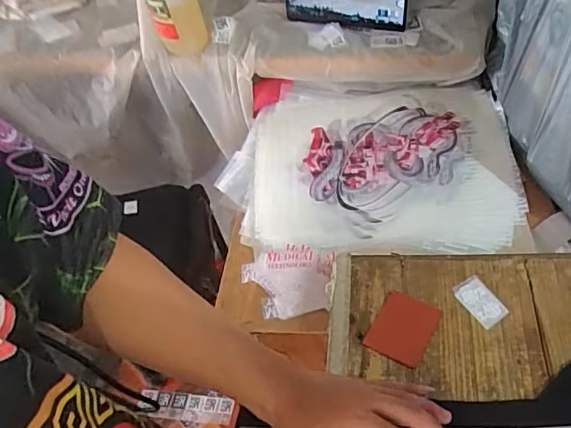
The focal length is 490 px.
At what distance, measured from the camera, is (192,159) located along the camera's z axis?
1.367 meters

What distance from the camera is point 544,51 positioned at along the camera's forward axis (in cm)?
78.1

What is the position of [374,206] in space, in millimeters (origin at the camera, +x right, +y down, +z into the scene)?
(171, -14, 886)

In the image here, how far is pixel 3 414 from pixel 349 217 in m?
0.690

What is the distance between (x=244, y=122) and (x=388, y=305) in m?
0.621

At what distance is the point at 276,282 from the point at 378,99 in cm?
50.4

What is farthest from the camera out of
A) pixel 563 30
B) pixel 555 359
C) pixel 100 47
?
pixel 100 47

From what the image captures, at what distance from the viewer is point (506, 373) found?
589 millimetres

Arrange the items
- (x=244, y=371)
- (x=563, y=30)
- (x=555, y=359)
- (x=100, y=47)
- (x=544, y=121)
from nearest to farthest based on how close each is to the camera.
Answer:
(x=244, y=371) → (x=555, y=359) → (x=563, y=30) → (x=544, y=121) → (x=100, y=47)

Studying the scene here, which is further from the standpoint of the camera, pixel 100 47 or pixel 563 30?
pixel 100 47

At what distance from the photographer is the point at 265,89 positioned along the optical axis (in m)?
1.153

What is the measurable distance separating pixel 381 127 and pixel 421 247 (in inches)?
12.33

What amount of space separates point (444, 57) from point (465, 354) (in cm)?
64.2

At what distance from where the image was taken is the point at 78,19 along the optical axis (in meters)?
1.188

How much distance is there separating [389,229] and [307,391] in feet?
1.551

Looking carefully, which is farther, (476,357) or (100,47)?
(100,47)

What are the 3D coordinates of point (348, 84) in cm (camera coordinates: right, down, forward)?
(15.2, -29.4, 110.7)

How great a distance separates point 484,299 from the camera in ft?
2.160

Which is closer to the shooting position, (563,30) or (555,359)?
(555,359)

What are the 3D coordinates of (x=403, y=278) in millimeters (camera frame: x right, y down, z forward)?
(182, 98, 713)

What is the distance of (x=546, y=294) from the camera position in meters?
0.645

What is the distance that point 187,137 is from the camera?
50.77 inches

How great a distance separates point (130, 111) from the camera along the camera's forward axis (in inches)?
51.53
